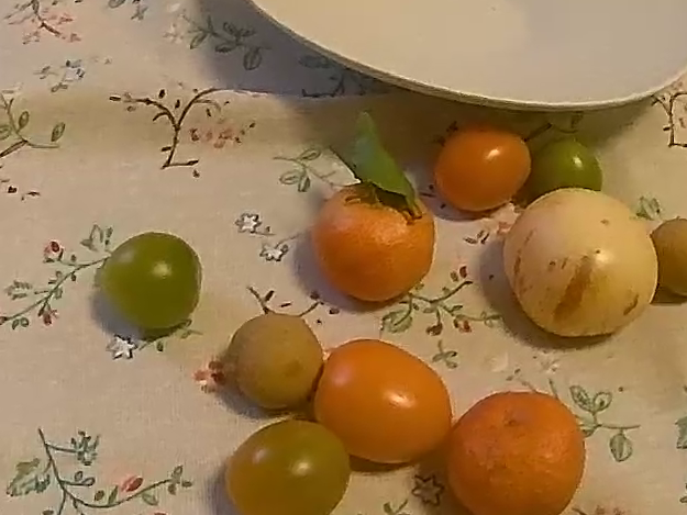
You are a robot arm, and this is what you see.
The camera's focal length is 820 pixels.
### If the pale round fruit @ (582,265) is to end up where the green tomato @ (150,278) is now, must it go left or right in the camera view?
left

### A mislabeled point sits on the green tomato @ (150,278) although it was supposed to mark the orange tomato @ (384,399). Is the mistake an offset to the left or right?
left

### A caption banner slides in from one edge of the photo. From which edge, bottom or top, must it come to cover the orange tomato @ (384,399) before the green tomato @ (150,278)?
bottom

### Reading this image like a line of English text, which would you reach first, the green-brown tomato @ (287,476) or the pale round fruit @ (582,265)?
the green-brown tomato

